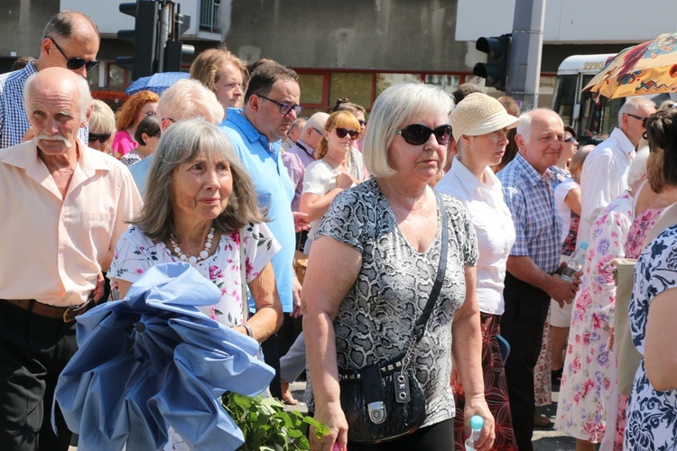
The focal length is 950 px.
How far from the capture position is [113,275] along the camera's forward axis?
133 inches

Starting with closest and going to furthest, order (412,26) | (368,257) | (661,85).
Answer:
(368,257)
(661,85)
(412,26)

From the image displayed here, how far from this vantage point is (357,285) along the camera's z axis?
343 cm

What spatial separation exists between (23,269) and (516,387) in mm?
3048

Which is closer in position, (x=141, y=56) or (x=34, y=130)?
(x=34, y=130)

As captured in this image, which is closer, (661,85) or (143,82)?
(661,85)

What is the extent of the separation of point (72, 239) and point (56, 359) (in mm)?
535

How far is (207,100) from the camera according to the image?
494 centimetres

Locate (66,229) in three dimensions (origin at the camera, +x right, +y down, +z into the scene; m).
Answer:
(-1.19, 0.02, 4.13)

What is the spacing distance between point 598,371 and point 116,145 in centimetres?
426

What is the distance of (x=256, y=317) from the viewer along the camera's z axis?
3545mm

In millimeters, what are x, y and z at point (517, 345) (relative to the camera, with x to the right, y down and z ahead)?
(1093, 735, 5773)

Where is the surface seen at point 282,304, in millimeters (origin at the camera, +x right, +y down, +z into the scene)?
(-268, 381, 4566)

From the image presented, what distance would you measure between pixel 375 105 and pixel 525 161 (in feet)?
8.14

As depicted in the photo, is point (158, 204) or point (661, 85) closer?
point (158, 204)

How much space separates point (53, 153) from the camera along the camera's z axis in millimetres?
4137

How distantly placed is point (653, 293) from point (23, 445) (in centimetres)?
274

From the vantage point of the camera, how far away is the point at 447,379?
3.62m

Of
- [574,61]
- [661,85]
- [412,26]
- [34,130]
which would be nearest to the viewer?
[34,130]

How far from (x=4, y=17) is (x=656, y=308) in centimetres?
2956

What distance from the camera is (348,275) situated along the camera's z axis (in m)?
3.39

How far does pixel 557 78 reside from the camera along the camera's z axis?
63.9 ft

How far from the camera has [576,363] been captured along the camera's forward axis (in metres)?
6.18
